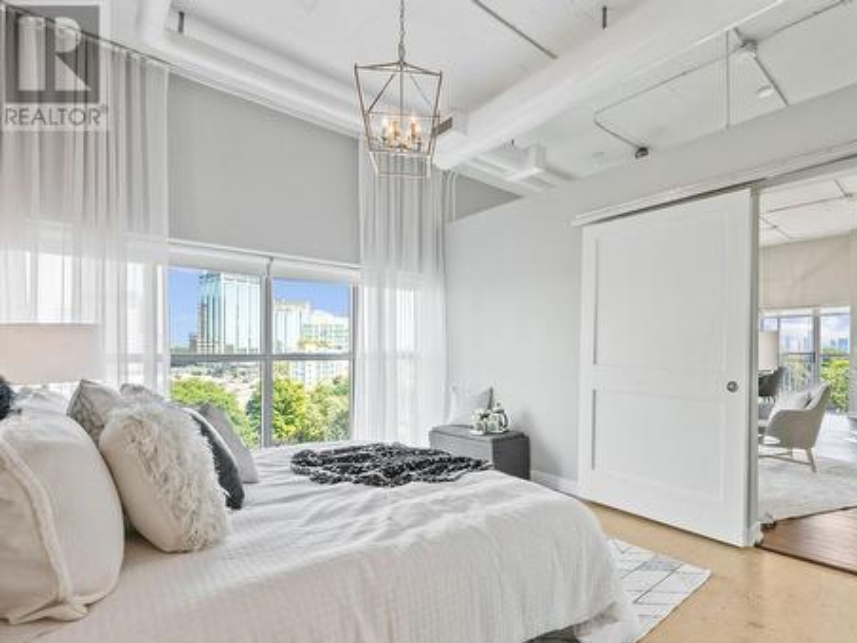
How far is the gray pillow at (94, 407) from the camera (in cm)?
146.7
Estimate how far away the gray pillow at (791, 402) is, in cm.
456.2
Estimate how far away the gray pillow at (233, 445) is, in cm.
209.0
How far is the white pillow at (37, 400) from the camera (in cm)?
162.5
